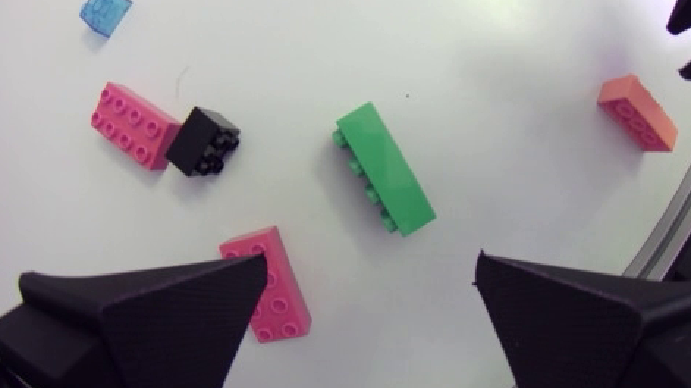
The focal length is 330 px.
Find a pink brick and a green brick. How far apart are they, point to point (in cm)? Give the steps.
Pink brick: pixel (138, 127), depth: about 15.9 cm
Green brick: pixel (363, 135), depth: about 15.1 cm
Offset in the image plane: about 13.1 cm
Depth offset = 15.9 - 15.1 = 0.8 cm
Distance = sqrt(offset in the image plane^2 + depth offset^2) = sqrt(13.1^2 + 0.8^2) = 13.1 cm
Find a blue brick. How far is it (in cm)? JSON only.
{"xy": [106, 9], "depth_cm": 15.3}
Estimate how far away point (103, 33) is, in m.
0.164
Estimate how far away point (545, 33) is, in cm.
18.2
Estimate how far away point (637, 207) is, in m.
0.191
